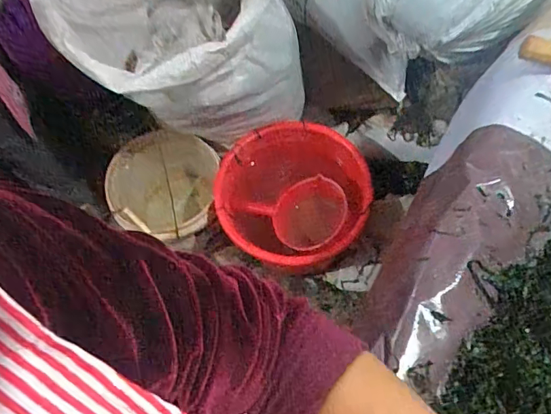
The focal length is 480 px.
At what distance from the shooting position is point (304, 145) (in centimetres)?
114.1

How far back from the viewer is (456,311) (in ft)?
1.829

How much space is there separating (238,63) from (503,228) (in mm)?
545

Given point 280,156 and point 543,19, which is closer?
point 543,19

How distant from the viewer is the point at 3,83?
101.7cm

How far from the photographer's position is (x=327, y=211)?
1057 millimetres

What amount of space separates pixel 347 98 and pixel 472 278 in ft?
2.535

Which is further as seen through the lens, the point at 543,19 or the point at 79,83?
the point at 79,83

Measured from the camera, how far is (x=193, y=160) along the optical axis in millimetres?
1253

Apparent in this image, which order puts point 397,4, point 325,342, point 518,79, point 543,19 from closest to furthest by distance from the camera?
point 325,342 → point 518,79 → point 543,19 → point 397,4

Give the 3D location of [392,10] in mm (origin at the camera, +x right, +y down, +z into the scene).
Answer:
(211, -348, 869)

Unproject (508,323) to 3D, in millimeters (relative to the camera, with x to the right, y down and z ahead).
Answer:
(291, 145, 565)

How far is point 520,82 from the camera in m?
0.679

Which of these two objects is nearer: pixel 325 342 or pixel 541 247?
pixel 325 342

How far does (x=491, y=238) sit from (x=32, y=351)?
1.850 feet

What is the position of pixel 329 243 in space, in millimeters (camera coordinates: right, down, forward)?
(119, 79, 1020)

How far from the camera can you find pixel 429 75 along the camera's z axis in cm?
104.9

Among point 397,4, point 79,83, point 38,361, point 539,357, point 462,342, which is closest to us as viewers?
point 38,361

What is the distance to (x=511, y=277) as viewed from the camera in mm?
592

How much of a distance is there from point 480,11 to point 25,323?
2.886ft

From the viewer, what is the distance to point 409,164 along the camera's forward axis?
1.212 m

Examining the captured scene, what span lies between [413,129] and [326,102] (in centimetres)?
24.7

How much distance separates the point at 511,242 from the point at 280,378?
45.2cm
